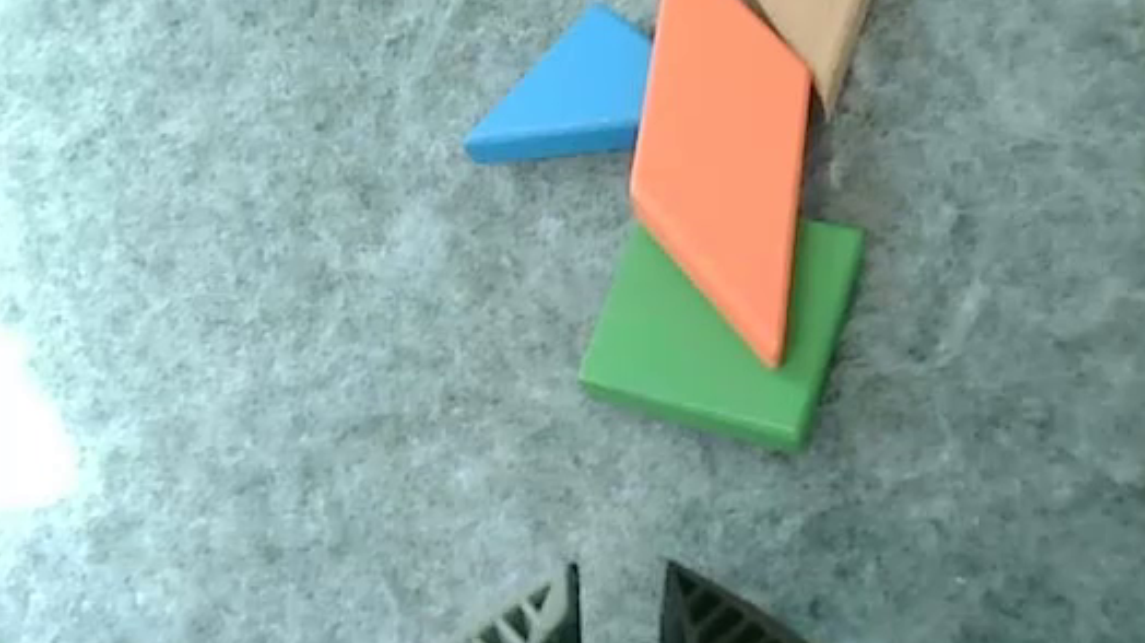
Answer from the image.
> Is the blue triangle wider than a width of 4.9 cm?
No
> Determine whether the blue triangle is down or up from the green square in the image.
up
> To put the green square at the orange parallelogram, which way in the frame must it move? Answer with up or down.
up
